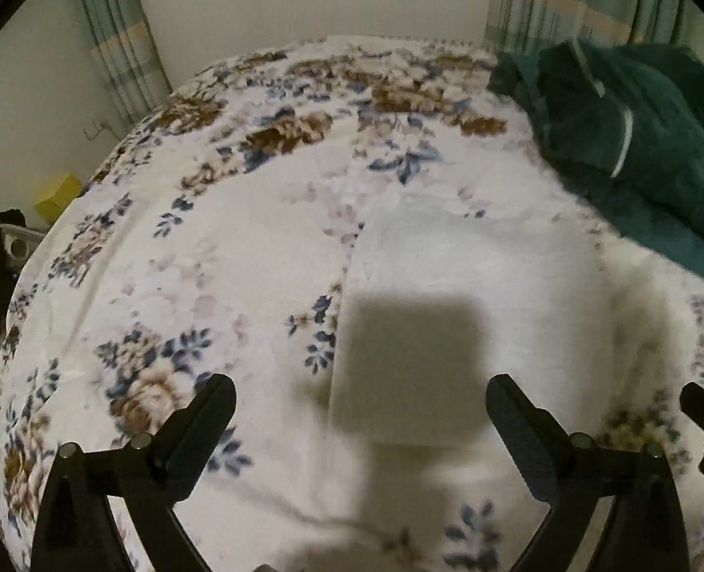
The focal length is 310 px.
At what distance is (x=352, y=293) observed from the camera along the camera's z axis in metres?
0.309

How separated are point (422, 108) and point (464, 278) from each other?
333 millimetres

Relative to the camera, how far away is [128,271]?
332mm

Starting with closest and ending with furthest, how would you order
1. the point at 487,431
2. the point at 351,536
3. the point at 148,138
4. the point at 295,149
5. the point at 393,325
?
1. the point at 351,536
2. the point at 487,431
3. the point at 393,325
4. the point at 295,149
5. the point at 148,138

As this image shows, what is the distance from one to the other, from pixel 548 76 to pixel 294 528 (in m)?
0.721

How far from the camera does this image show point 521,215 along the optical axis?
34.3cm

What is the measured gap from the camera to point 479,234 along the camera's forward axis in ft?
1.095

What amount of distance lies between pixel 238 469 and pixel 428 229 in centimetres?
31.8

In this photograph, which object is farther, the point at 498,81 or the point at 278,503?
the point at 498,81

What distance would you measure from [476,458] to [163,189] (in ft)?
1.793

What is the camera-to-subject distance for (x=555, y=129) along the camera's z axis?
0.346m

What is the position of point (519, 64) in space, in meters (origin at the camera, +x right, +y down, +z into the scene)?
(0.355, -0.474, 0.451)

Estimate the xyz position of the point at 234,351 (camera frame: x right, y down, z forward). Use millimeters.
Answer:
(-115, 64, 280)

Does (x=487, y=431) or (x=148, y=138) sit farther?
(x=148, y=138)

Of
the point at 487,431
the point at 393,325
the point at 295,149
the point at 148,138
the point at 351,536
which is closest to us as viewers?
the point at 351,536

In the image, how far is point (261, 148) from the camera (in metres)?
0.433

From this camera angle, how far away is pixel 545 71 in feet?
1.213

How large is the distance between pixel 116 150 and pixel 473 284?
805 mm

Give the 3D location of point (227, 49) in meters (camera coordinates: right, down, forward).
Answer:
(-0.525, -0.976, 0.907)

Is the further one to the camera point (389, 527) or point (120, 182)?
point (120, 182)

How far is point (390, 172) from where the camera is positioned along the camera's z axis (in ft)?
1.265

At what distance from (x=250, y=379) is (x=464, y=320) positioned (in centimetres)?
21.4

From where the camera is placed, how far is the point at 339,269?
32.4cm
